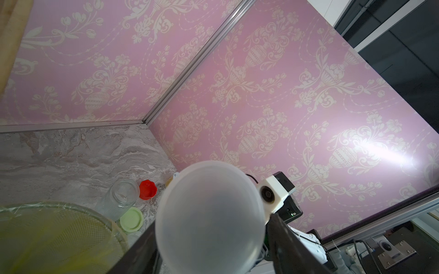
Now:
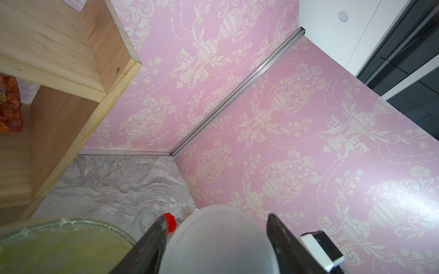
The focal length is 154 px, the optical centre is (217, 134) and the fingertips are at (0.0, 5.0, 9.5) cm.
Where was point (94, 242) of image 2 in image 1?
[50, 222]
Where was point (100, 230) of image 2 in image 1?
[53, 211]
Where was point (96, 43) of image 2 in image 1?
out of view
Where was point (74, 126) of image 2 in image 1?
out of view
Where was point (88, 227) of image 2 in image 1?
[36, 210]
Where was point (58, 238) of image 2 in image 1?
[2, 226]
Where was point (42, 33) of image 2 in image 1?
out of view
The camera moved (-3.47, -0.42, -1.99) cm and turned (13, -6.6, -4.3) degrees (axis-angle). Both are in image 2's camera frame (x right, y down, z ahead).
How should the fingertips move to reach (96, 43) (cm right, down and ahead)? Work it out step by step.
In image 1: out of view, so can't triangulate
Estimated depth ≈ 20.9 cm
Right of the camera ≈ -16.5 cm
Down from the camera ≈ -11.6 cm
Offset = (right, down, depth) − fingertips = (-16.5, -11.6, 20.9) − (0.0, 5.0, 9.5) = (-16.5, -16.6, 11.4) cm
If I closed now, would that point be between the fingertips? no
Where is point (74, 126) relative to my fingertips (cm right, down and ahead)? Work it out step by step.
In image 1: out of view, so can't triangulate
Estimated depth ≈ 20.3 cm
Right of the camera = (x − centre x) × depth / focal length = (74 − 217) × 20.3 / 154 = -18.9 cm
Down from the camera = (y − centre y) × depth / focal length = (126 − 134) × 20.3 / 154 = -1.1 cm
Offset = (right, down, depth) − fingertips = (-18.9, -1.1, 20.3) − (0.0, 5.0, 9.5) = (-18.9, -6.1, 10.8) cm
If I closed now, would that point be between the fingertips? no
